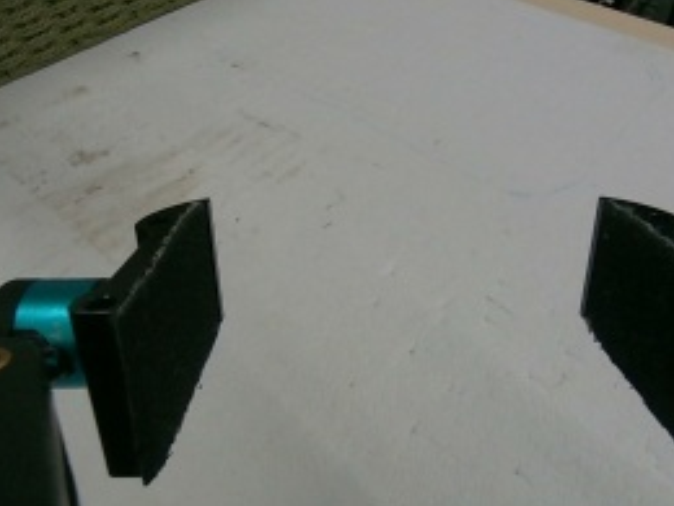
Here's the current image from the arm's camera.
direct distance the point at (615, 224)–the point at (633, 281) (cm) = 1.3
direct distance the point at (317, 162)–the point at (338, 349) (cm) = 12.1
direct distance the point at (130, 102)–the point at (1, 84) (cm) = 9.4
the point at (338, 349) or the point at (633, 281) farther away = point at (338, 349)
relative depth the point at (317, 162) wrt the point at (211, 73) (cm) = -6.9
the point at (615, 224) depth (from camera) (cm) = 10.5
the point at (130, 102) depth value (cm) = 35.8
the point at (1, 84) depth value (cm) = 37.7
